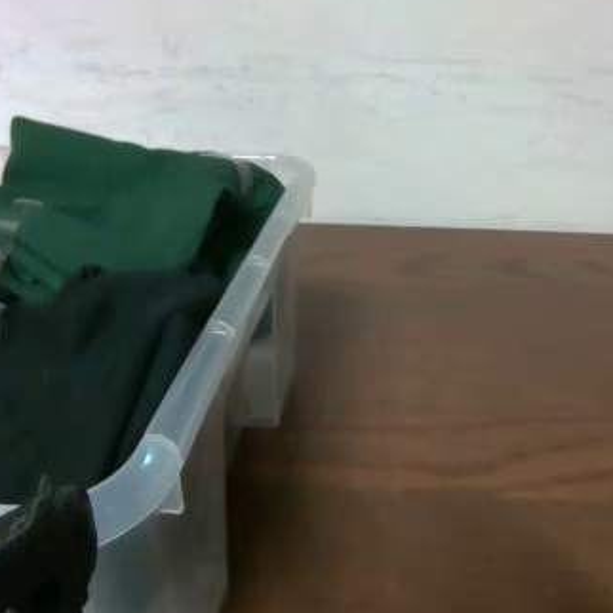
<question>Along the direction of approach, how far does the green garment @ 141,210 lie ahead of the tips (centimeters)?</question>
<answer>Approx. 19.9 cm</answer>
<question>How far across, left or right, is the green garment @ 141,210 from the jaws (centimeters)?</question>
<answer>Left by 11.8 cm</answer>
